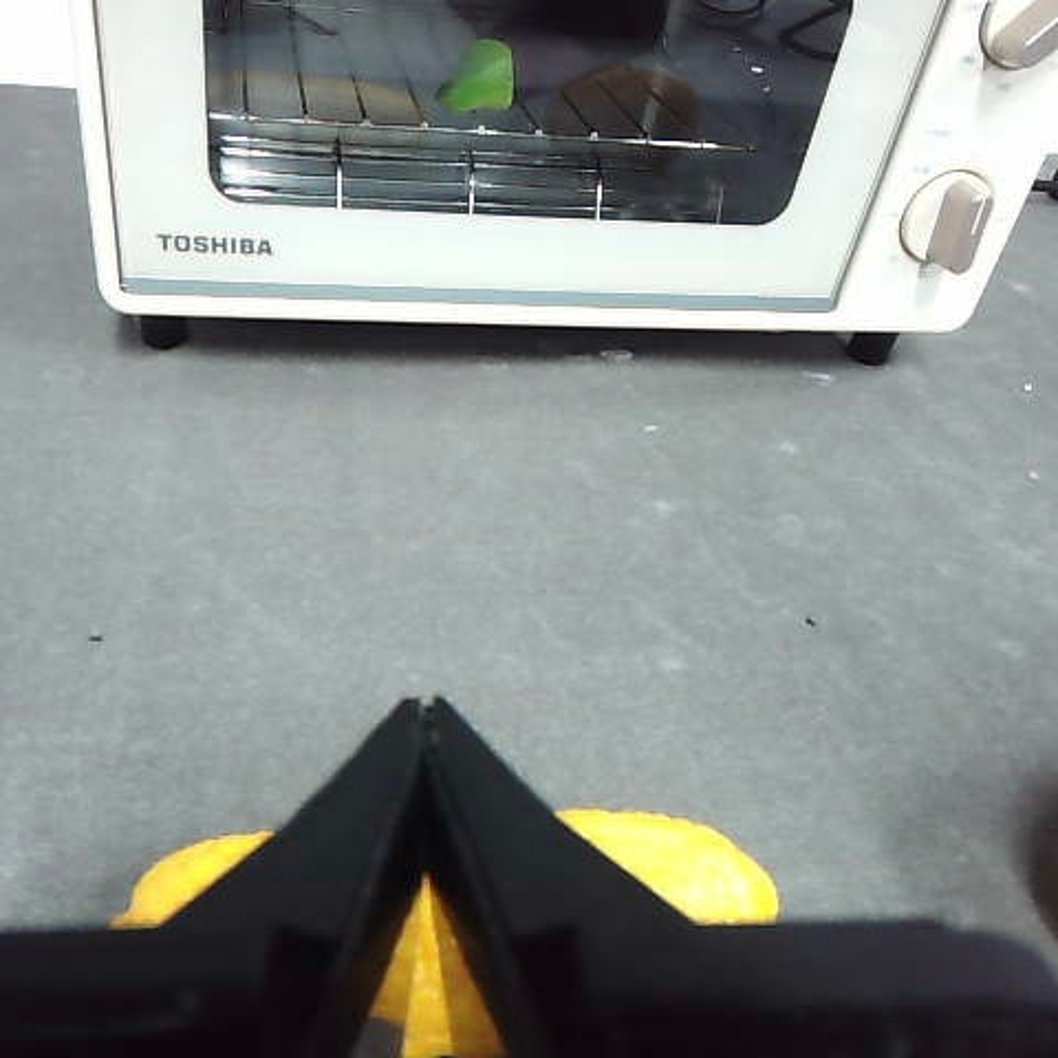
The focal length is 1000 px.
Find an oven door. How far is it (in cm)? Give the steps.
Position in the image: (536, 265)
Opposite edges: (109, 155), (884, 155)
Span in the image = 884 - 109 = 775 px
True span: about 28.7 cm
Depth = focal length * true span / span in the image = 1000 * 28.7 / 775 = 37.0 cm
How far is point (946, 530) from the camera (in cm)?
36.9
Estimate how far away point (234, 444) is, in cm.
36.7
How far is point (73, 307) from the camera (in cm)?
43.6
